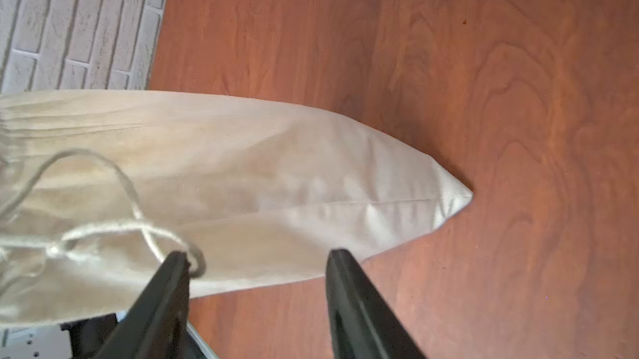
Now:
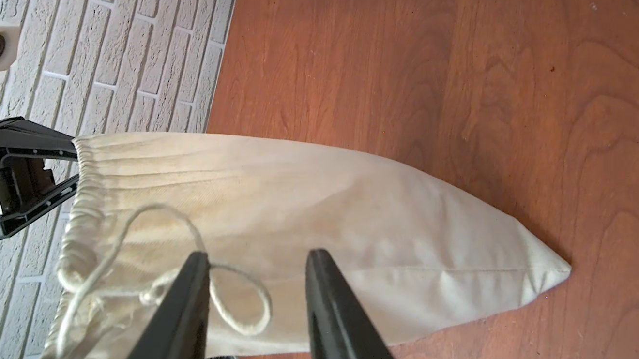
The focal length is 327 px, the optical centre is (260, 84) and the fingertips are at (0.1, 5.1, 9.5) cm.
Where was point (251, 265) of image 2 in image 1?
[184, 207]
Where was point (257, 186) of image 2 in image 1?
[191, 132]
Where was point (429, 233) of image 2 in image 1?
[357, 171]
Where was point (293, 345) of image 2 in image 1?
[230, 282]
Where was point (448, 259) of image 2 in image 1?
[373, 193]
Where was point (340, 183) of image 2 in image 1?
[275, 128]
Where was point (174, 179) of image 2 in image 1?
[97, 130]
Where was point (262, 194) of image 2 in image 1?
[196, 139]
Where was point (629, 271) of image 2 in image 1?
[515, 190]
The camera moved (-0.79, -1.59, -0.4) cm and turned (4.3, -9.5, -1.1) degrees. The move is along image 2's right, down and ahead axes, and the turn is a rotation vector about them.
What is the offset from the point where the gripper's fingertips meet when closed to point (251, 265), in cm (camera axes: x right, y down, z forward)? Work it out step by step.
Match in image 1: (184, 207)
Lens distortion: small, but non-square pixels can throw off triangulation
Estimated depth ≈ 13.2 cm
Right of the camera ≈ -0.3 cm
Down from the camera ≈ 6.8 cm
From the fingertips = (right, down, depth) - fingertips = (-0.3, 6.8, 13.2) - (0.1, 5.1, 9.5) = (-0.4, 1.7, 3.7) cm
Between the fingers? no
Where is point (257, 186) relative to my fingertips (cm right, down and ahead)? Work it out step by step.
Match in image 1: (191, 132)
Lens distortion: small, but non-square pixels can throw off triangulation
Estimated depth ≈ 16.9 cm
Right of the camera ≈ -0.2 cm
Down from the camera ≈ 4.9 cm
From the fingertips = (right, down, depth) - fingertips = (-0.2, 4.9, 16.9) - (0.1, 5.1, 9.5) = (-0.3, -0.2, 7.4) cm
Between the fingers? no
